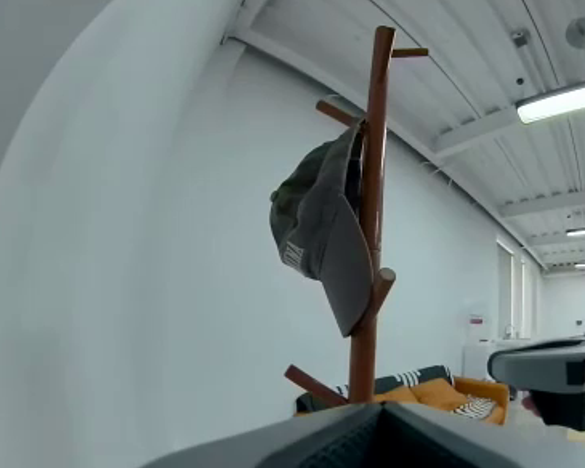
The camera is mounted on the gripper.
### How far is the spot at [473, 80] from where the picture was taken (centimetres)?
131.8 centimetres.

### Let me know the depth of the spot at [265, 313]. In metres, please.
1.247 metres.

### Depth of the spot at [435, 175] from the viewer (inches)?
84.1 inches.

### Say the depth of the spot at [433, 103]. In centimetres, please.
164.0 centimetres.

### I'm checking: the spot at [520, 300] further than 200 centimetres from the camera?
Yes.

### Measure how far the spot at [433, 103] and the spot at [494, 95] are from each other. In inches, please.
18.8 inches.

